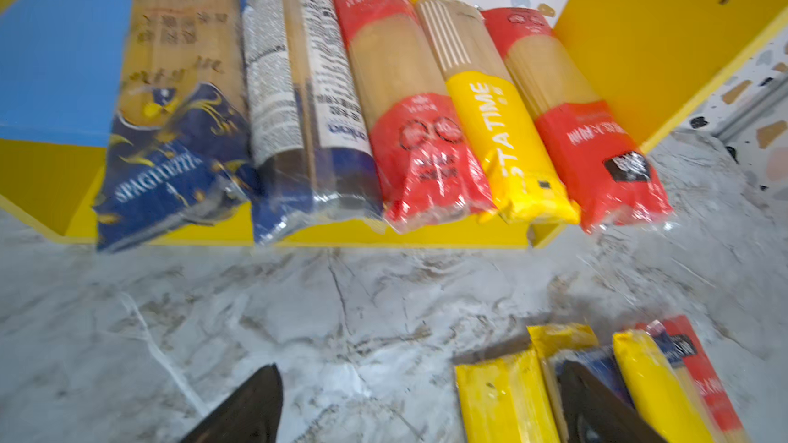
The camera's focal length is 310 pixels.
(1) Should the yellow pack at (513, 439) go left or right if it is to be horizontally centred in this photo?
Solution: Left
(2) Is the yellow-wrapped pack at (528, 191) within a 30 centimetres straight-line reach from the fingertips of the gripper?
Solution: Yes
